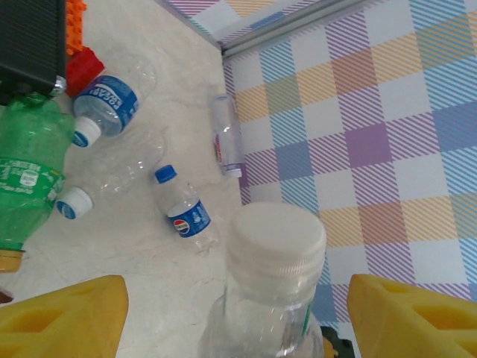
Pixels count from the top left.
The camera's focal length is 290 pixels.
Q: Once the picture is given a quarter turn to the right, is the blue-labelled bottle located at (108, 101) positioned higher or lower than the small blue-capped bottle located at (185, 216)?
A: Higher
Q: Tap the small blue-capped bottle located at (185, 216) on its right side, camera view. Does the small blue-capped bottle located at (185, 216) end up closer or farther, relative to the green bottle located at (26, 180)?
A: Closer
Q: Which way should a virtual pan shift the view, right or left, so that the green bottle located at (26, 180) drifts toward the centre?
A: Left
Q: Subtracting the camera distance of the green bottle located at (26, 180) from that of the small blue-capped bottle located at (185, 216), is the result negative or positive?
A: Positive
Q: Suppose a lens blur is added that grows stronger with distance from the camera. Which of the small blue-capped bottle located at (185, 216) or the green bottle located at (26, 180) would be more blurred?
A: The small blue-capped bottle
